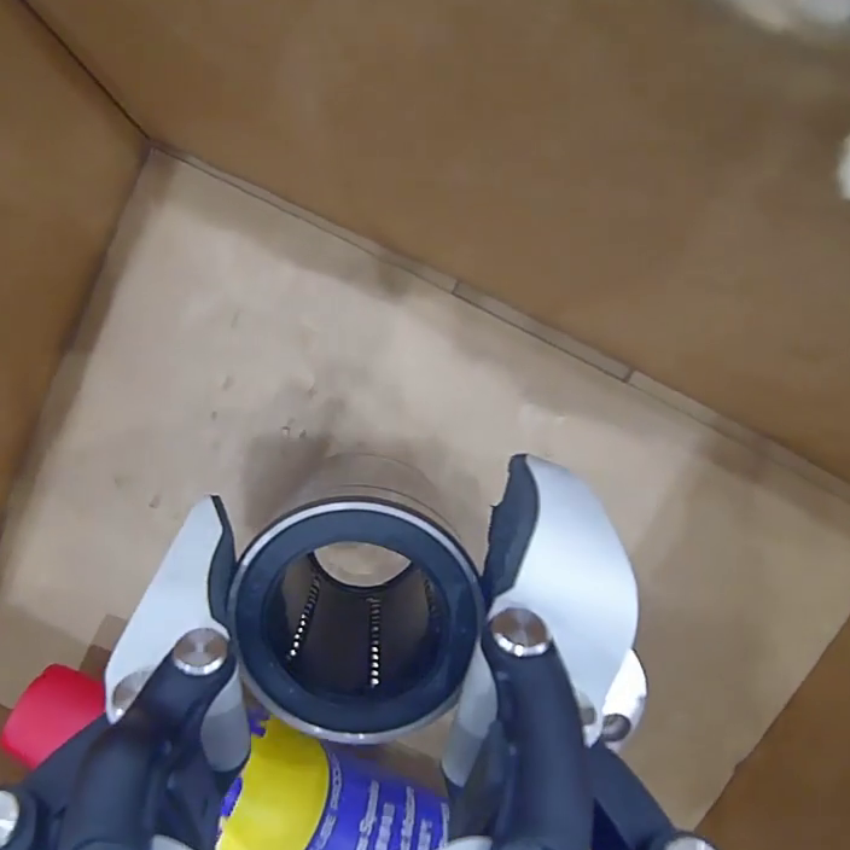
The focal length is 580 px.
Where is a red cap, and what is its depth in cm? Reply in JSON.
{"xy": [47, 712], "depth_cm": 17.7}
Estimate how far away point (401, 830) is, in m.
0.169
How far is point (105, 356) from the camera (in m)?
0.201
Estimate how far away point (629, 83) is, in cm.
6.5
